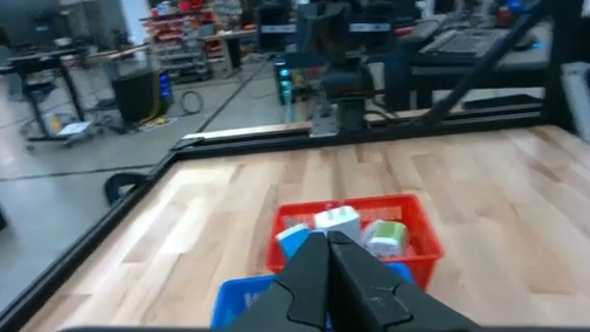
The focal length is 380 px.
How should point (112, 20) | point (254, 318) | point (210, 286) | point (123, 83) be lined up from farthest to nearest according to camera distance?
point (112, 20) → point (123, 83) → point (210, 286) → point (254, 318)

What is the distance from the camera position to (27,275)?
1.985 metres

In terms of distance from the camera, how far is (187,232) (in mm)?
511

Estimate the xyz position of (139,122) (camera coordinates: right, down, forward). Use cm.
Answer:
(-183.9, -51.6, 446.8)

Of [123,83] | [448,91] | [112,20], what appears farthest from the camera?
[112,20]

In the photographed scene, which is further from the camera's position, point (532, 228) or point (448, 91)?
point (448, 91)

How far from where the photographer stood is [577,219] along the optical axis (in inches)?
16.59

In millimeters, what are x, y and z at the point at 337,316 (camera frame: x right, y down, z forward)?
(10, 35, 86)

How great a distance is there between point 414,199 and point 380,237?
7.4cm

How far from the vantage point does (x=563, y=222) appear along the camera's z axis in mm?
420

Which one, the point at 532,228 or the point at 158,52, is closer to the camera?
the point at 532,228

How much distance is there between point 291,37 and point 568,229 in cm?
41.4

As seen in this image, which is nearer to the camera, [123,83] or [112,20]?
[123,83]

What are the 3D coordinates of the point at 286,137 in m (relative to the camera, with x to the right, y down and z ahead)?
(-0.017, -0.058, 0.782)

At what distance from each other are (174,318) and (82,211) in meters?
2.667

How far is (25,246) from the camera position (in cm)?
226.5

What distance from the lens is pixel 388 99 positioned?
103.4 centimetres

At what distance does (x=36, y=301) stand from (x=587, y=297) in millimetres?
540

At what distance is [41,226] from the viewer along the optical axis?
2.485 metres

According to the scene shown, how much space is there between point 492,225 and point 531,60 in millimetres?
666

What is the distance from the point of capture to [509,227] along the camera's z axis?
0.425 m

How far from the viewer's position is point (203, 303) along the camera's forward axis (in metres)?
0.378

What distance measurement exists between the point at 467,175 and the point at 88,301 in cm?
51.9
